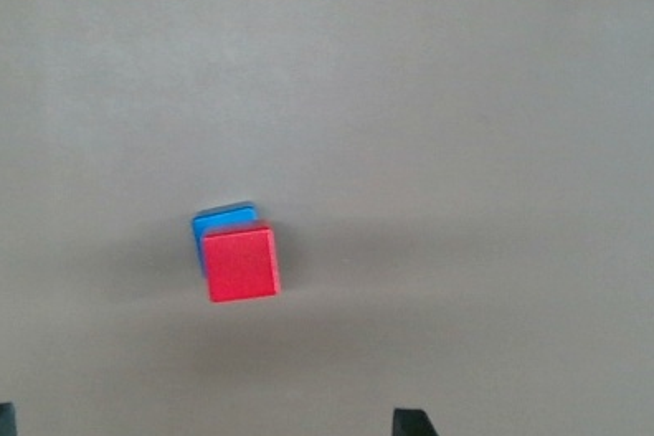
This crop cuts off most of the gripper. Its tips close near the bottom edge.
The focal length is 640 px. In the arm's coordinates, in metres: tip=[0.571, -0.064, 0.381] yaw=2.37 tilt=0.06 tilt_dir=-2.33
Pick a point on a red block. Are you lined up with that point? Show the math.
Red block: at (243, 263)
Going straight down, the gripper lands at: (233, 253)
Gap right in the image ≈ 0.008 m
Gap up in the image ≈ -0.007 m
Image right, in the arm's axes = (cos(yaw), sin(yaw)) = (cos(2.37), sin(2.37)) = (-0.717, 0.697)
Image up, in the arm's axes = (-sin(yaw), cos(yaw)) = (-0.697, -0.717)
Move = gap right · image right + gap up · image up = 0.008 · (-0.717, 0.697) + (-0.007) · (-0.697, -0.717) = (-0.001, 0.011) m
New position = tip + move = (0.571, -0.064) + (-0.001, 0.011) = (0.570, -0.053) m
Distance to move = √((-0.001)² + 0.011²) = 0.011 m
Lined up (within 0.02 m)? 0.011 < 0.02, so yes
